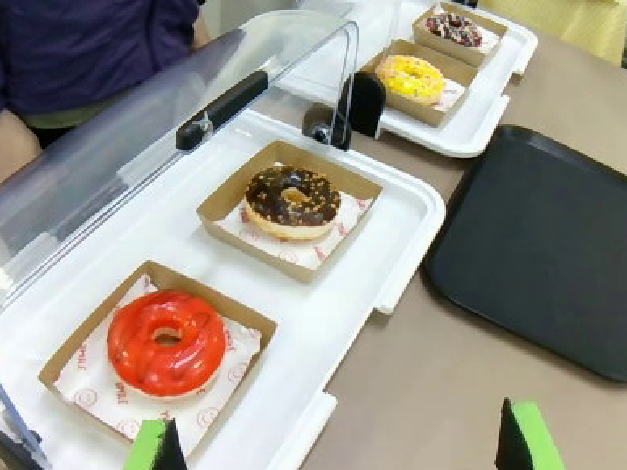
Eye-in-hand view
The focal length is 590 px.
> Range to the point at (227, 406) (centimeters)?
41.9 centimeters, roughly.
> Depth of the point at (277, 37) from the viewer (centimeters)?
Somewhere near 48.6 centimeters.
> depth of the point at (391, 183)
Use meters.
Maybe 0.618 meters.
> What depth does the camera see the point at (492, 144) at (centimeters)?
It's 73.0 centimeters away.
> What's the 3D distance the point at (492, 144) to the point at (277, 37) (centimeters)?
I get 36.2 centimeters.
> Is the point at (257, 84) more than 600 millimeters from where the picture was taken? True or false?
false
